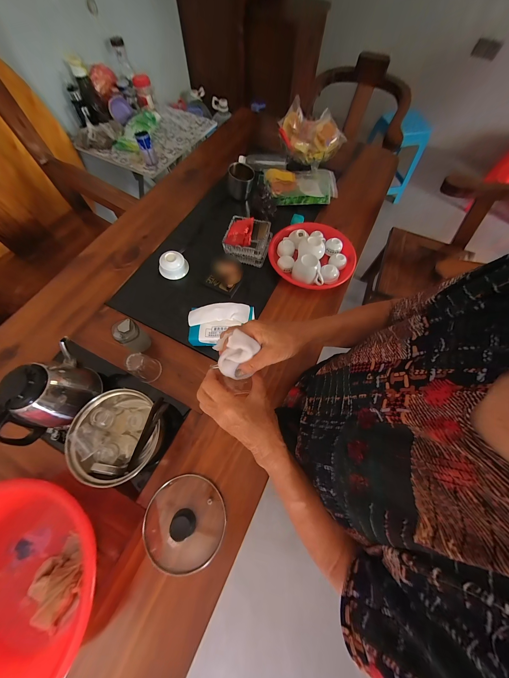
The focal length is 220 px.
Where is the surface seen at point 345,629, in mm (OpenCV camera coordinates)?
(86, 275, 211)

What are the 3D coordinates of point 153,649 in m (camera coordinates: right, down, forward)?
(-0.166, 0.512, 0.367)

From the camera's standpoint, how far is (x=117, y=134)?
3.648ft

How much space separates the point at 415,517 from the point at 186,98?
2392 mm

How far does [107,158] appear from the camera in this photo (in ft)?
3.67

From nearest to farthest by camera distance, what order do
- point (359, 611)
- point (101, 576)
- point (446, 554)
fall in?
point (446, 554) < point (359, 611) < point (101, 576)

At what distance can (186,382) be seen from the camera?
1.754 feet

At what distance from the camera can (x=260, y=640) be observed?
3.471 feet

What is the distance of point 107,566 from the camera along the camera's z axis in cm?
41.2

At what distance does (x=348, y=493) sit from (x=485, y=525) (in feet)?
0.37

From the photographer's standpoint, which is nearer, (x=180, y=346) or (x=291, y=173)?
(x=180, y=346)

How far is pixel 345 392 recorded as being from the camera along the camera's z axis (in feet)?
0.97

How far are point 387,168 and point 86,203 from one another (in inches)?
56.59

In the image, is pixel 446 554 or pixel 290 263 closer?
pixel 446 554

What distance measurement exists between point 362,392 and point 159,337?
496mm

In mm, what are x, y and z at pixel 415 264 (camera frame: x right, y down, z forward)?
(905, -417, 1254)

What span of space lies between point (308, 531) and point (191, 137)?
1693mm

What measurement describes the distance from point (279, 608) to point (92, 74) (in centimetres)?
291.9

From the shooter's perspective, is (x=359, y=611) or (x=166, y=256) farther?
(x=166, y=256)

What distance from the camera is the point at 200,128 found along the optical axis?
1228 mm

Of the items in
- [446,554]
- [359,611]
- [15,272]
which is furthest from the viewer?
[15,272]

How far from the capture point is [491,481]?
0.14m

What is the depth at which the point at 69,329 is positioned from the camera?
1.929ft
